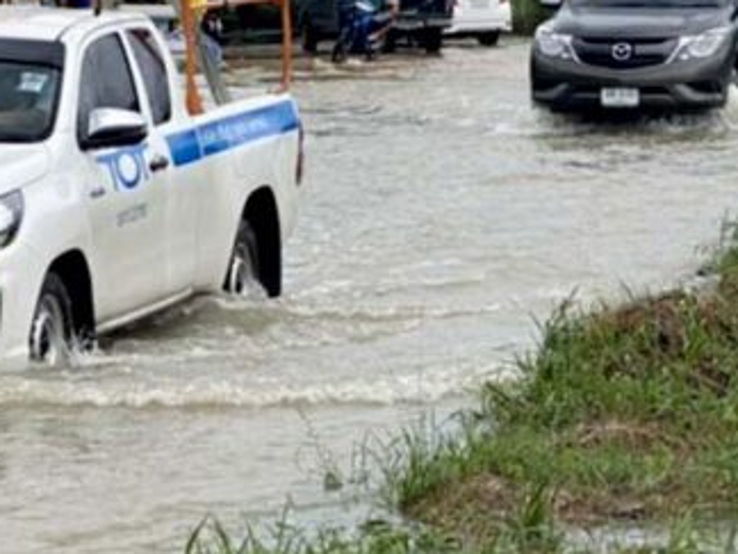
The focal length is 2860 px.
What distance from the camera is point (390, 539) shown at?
7518 mm

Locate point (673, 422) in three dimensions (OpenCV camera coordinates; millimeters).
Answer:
(1026, 493, 9911)

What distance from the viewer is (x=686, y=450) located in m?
9.51

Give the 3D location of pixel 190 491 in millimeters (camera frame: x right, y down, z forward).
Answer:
(-604, 725, 9699)

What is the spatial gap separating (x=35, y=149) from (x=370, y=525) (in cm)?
427

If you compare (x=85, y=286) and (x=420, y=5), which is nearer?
(x=85, y=286)

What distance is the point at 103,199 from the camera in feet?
39.7

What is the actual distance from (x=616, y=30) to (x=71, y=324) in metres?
15.7

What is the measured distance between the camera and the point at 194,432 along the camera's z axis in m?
10.9

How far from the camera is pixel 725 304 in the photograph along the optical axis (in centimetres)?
1162

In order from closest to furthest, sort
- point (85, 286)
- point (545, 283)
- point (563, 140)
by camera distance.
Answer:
1. point (85, 286)
2. point (545, 283)
3. point (563, 140)

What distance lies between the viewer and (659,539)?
8.18 meters

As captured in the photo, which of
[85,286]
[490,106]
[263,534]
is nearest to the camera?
[263,534]

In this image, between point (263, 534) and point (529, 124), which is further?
point (529, 124)

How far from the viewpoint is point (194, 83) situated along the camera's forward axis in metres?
13.9

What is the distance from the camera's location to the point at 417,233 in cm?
1844

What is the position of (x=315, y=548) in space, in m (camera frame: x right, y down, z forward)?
(-0.14, 0.71, 7.53)

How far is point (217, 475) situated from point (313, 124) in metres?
19.1

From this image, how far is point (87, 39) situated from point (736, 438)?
13.8 ft

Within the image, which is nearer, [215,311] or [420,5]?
[215,311]

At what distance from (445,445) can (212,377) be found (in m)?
2.81

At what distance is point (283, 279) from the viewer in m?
15.5

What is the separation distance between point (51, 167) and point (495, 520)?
4028 mm
